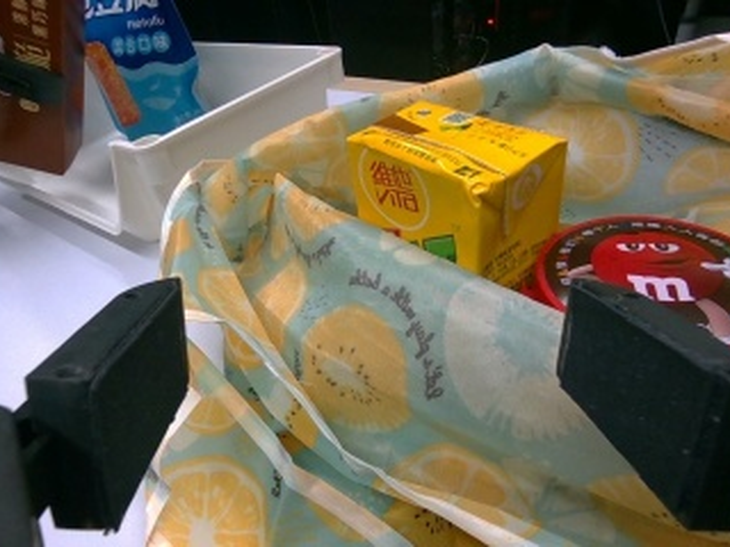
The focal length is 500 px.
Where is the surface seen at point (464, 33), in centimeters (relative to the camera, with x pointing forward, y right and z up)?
(188.5, 37.0, 90.5)

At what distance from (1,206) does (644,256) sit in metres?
0.506

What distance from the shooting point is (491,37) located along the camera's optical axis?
196.6cm

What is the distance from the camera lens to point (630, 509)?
129 mm

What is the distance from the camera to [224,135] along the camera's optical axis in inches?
12.56

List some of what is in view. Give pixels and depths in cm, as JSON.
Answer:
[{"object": "carton", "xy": [452, 190], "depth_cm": 15.0}]

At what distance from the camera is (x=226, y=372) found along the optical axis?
228 mm

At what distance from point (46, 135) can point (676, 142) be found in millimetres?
385

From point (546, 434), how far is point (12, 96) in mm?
382

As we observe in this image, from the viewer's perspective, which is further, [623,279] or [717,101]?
[717,101]

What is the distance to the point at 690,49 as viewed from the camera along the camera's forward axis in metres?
0.221

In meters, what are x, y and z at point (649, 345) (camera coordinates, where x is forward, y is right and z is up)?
(0.075, 0.041, -0.011)

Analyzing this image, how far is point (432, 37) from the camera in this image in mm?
1601

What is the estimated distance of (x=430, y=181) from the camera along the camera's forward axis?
15.7 cm

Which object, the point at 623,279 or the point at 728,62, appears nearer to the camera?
the point at 623,279

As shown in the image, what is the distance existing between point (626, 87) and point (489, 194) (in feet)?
0.420

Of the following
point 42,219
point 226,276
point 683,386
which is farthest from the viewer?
point 42,219

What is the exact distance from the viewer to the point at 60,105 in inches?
13.05
